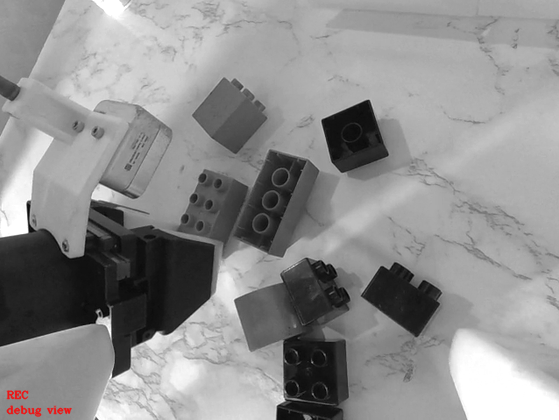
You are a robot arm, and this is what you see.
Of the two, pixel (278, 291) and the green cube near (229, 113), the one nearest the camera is pixel (278, 291).
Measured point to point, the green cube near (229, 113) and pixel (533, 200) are 0.190 meters apart.
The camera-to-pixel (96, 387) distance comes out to 0.087 meters.
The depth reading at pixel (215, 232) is 0.241 meters.
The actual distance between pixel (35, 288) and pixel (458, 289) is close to 0.206 meters.
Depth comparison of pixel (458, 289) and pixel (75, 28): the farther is pixel (75, 28).
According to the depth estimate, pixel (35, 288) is 0.153 meters from the camera.
